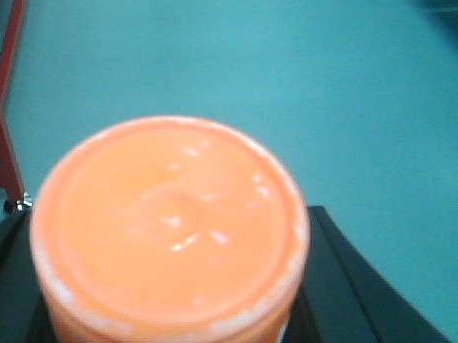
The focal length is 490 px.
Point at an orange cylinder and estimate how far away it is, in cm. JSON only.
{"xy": [170, 221], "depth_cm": 9.6}
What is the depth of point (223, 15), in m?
2.07
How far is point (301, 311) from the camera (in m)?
0.09
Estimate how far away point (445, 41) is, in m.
2.00
